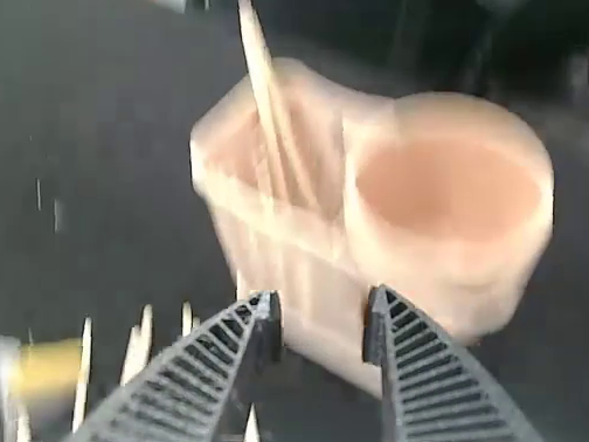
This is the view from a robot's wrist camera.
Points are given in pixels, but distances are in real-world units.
[INFO] est. distance the spot at pixel (353, 427) to the spot at pixel (23, 354): 209 mm.
[INFO] camera-to-spot at pixel (299, 429) distance: 312 mm.
[INFO] the spot at pixel (23, 354) depth from viewpoint: 343 mm.
[INFO] 3D distance between the spot at pixel (432, 421) and the spot at pixel (407, 374): 12 mm.
[INFO] the spot at pixel (407, 374) distance from lens: 97 mm.
[INFO] the spot at pixel (284, 412) depth (from camera): 317 mm.
[INFO] the spot at pixel (560, 382) farther than the spot at pixel (432, 421) by: 224 mm.
